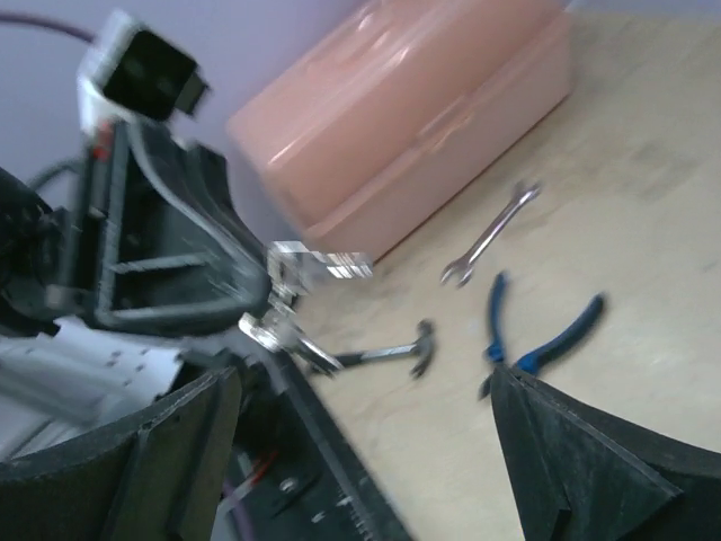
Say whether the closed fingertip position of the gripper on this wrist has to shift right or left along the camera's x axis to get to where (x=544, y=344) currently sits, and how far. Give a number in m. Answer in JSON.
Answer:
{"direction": "right", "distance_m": 0.175}

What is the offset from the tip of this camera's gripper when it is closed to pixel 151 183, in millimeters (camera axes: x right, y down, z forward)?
(-100, -69, 84)

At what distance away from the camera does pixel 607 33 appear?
724 millimetres

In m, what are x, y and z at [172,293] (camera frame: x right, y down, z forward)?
(-0.081, 0.010, 0.214)

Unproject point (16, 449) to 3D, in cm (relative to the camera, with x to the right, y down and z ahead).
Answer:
(-57.0, 29.6, 81.2)

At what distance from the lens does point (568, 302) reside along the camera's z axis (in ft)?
1.628

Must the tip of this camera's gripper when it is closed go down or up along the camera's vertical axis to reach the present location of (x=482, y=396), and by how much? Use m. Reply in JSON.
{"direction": "down", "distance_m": 0.095}

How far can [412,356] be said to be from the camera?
551 mm

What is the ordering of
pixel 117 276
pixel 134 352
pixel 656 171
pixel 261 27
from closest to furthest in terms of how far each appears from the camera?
1. pixel 117 276
2. pixel 134 352
3. pixel 656 171
4. pixel 261 27

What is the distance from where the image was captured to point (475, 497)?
43.0 centimetres

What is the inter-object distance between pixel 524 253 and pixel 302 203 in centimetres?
26.2

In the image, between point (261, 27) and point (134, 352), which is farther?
point (261, 27)

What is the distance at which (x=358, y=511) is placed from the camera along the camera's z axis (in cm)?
47.5

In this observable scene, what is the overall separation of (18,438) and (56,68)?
61.8cm

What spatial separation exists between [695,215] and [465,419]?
311mm

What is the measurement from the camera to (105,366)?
48.6cm

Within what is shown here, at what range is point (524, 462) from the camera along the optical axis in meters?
0.115

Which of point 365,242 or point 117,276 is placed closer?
point 117,276

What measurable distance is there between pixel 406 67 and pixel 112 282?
0.424 meters

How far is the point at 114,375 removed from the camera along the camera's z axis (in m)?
0.482

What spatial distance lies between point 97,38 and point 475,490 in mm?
633

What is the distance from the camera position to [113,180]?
228 mm

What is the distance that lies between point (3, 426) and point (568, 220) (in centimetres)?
92.9

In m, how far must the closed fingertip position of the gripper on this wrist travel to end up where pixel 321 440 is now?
0.432

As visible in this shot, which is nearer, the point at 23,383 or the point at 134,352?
the point at 134,352

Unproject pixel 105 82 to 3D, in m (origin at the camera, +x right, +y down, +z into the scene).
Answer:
(-0.128, -0.095, 0.249)

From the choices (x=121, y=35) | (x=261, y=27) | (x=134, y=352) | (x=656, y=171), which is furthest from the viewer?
(x=261, y=27)
